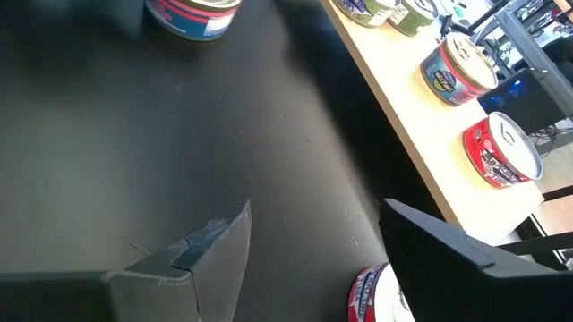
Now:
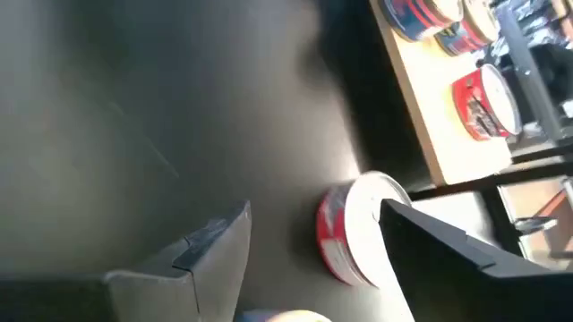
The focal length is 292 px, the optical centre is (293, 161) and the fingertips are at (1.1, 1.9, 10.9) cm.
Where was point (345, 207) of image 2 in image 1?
[374, 302]
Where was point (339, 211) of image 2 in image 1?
[369, 307]
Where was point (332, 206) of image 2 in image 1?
[361, 300]
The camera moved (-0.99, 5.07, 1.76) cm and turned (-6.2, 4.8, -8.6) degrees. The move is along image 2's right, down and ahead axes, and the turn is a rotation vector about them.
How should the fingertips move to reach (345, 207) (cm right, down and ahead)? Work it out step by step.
Same point in image 1: (374, 302)
Lens distortion: small
With the camera's turn undone = (374, 302) rotated by (6.2, -4.8, 8.6) degrees = (327, 271)
Parallax in y = 271 − 207 = 64 px
Pixels from centre = 271 − 161 = 110 px
Depth = (focal length × move down − pixels from centre × move ahead) / parallax = (292 × 5.07 − 110 × 1.76) / 64 = (1480.44 − 193.6) / 64 = 1286.84 / 64 = 20.1 cm
Right of the camera = (x − centre x) × depth / focal length = (345 − 293) × 20.1 / 292 = 3.6 cm
Down from the camera = (y − centre y) × depth / focal length = (207 − 161) × 20.1 / 292 = 3.2 cm
From the fingertips = (right, down, depth) − fingertips = (3.6, 3.2, 20.1) − (1.1, 1.9, 10.9) = (2.5, 1.3, 9.2) cm
Is that point where the fingertips would close? no
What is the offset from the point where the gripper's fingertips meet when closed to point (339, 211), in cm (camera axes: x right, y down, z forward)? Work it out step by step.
Same point in image 1: (369, 307)
Lens distortion: small
With the camera's turn undone = (369, 307) rotated by (6.2, -4.8, 8.6) degrees = (322, 275)
Parallax in y = 275 − 211 = 64 px
Pixels from centre = 275 − 161 = 114 px
Depth = (focal length × move down − pixels from centre × move ahead) / parallax = (292 × 5.07 − 114 × 1.76) / 64 = (1480.44 − 200.64) / 64 = 1279.8 / 64 = 20.0 cm
Right of the camera = (x − centre x) × depth / focal length = (339 − 293) × 20.0 / 292 = 3.2 cm
Down from the camera = (y − centre y) × depth / focal length = (211 − 161) × 20.0 / 292 = 3.4 cm
From the fingertips = (right, down, depth) − fingertips = (3.2, 3.4, 20.0) − (1.1, 1.9, 10.9) = (2.1, 1.5, 9.1) cm
Is that point where the fingertips would close? no
